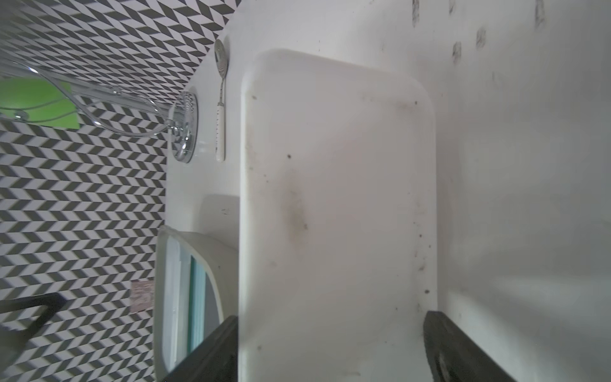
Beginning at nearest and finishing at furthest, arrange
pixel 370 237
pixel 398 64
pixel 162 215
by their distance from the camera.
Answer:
pixel 370 237 < pixel 398 64 < pixel 162 215

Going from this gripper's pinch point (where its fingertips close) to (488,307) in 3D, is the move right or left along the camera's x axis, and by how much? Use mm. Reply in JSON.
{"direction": "right", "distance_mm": 72}

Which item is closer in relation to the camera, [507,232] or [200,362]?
[200,362]

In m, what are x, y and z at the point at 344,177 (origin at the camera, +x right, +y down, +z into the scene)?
(0.011, -0.007, 0.083)

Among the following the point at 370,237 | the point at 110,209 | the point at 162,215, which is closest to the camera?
the point at 370,237

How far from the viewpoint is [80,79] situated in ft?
1.810

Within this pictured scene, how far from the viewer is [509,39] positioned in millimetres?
96

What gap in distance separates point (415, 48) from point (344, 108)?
0.079 metres

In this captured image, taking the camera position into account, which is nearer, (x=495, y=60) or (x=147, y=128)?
(x=495, y=60)

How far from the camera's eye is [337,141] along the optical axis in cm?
8.2

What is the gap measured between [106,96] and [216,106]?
486 mm

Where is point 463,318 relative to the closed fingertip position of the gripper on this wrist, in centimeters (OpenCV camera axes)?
(6.5, 0.3, 0.7)

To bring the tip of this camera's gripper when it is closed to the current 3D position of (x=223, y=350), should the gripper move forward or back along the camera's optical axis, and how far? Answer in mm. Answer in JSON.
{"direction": "back", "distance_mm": 20}

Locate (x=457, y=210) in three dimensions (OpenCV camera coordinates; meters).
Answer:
(0.070, 0.006, 0.106)

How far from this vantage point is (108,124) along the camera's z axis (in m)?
0.642

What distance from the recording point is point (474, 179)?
0.102 m

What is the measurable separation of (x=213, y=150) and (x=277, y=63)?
1.046ft

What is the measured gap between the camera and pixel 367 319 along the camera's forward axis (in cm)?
8.4

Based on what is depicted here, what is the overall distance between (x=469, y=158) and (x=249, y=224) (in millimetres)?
106

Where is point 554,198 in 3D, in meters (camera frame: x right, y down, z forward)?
(0.094, 0.000, 0.084)

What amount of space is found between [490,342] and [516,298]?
0.022m

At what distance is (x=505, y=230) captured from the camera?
0.093m

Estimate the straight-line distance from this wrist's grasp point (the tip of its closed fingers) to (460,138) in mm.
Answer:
104

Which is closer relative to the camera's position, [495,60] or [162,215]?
[495,60]

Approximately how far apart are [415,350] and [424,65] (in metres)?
0.136

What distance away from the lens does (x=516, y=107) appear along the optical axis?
0.093 metres

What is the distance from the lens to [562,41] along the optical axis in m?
0.084
